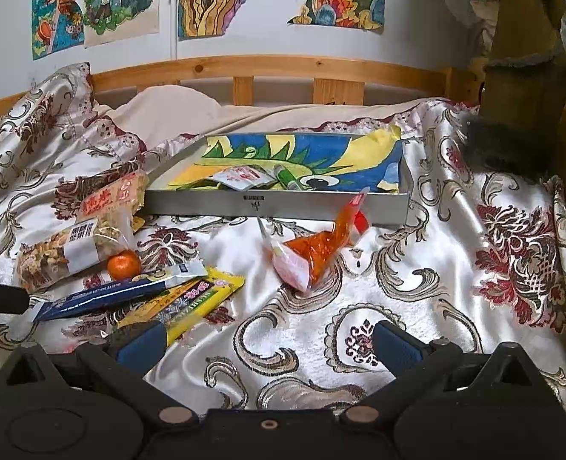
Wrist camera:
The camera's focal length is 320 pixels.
Operator: Report the point-to-point distance between the surface at (x=283, y=42) and the surface at (x=270, y=405). Use mm.
Robot: Roughly 779 mm.
Operator: Would the surface at (x=405, y=61) be farther from the viewpoint than the surface at (x=342, y=290)? Reply YES or NO.
Robot: YES
Operator: I'd like the distance from the camera to the surface at (x=270, y=405). Use mm.
Robot: 162 mm.
Operator: Which is the far one, the surface at (x=283, y=42) or the surface at (x=269, y=387)?
Robot: The surface at (x=283, y=42), by depth.
Operator: distance from camera to the surface at (x=397, y=34)? Use mm.
Robot: Estimated at 655 mm.
Operator: Straight-line distance, the surface at (x=342, y=290) to the surface at (x=397, y=34)? Use mm.
Robot: The distance is about 711 mm.
Operator: distance camera the surface at (x=513, y=128)
Use mm.
Robot: It's 313 mm away.
